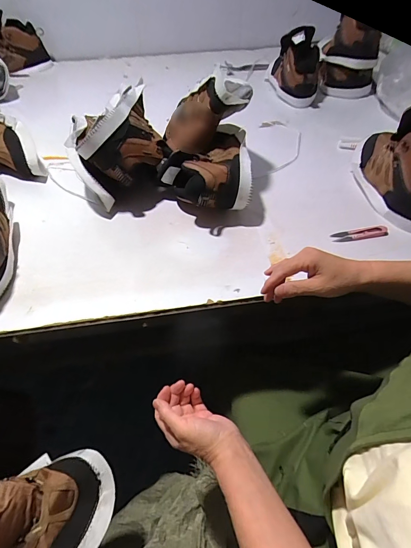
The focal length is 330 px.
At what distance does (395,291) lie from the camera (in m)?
0.428

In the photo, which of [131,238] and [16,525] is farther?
[131,238]

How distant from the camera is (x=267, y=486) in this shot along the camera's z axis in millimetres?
374

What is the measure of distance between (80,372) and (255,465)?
0.474 meters

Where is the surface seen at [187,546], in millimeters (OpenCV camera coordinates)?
(-32, 474, 576)

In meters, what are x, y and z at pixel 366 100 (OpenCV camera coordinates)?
(0.484, -0.524, 0.995)

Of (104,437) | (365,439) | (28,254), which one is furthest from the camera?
(104,437)

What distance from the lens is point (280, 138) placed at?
917 millimetres

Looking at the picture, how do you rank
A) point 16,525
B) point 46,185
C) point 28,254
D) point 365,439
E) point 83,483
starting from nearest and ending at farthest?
point 365,439 → point 16,525 → point 83,483 → point 28,254 → point 46,185

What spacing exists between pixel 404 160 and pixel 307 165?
24.0cm

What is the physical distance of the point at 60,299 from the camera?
0.520 metres

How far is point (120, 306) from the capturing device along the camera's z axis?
1.652 feet

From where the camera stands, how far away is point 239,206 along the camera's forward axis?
0.607m

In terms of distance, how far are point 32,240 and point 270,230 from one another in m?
0.444

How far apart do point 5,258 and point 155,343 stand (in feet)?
0.975

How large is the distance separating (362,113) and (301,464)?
38.27 inches

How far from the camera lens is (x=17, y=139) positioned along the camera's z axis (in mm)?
718

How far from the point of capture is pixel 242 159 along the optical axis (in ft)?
1.957

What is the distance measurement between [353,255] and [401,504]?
465 mm

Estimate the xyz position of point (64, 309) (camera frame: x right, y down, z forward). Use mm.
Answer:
(-217, 54, 508)

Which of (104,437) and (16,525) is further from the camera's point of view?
(104,437)

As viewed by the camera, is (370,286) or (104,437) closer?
(370,286)

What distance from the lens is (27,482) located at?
0.461m
